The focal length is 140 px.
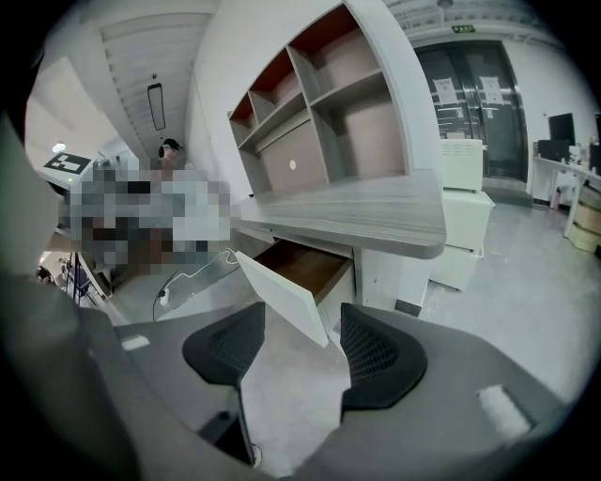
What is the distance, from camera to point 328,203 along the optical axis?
0.729ft

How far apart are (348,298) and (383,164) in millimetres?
456

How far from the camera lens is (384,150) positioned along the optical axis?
0.391 m

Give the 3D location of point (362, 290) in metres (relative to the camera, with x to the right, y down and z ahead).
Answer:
(0.095, 0.086, 0.204)

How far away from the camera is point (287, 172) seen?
77.0 centimetres

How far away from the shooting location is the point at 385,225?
0.109 metres

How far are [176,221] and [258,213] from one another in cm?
17.4

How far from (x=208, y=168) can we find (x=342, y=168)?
2.256 m

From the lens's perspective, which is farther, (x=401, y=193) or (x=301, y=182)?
(x=301, y=182)

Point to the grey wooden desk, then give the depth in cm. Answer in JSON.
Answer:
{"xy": [376, 214], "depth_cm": 13.4}

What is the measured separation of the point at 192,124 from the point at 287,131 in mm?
2524

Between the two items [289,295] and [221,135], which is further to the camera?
[221,135]

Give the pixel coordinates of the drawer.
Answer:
[303, 268]

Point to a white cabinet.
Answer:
[459,235]

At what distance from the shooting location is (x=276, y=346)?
64.5 centimetres

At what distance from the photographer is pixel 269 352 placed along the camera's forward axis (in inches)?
24.35

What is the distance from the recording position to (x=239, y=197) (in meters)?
1.454

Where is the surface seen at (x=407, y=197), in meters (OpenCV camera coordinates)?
(0.134, -0.049, 0.152)

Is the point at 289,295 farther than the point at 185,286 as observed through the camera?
No

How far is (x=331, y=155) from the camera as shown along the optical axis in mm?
461
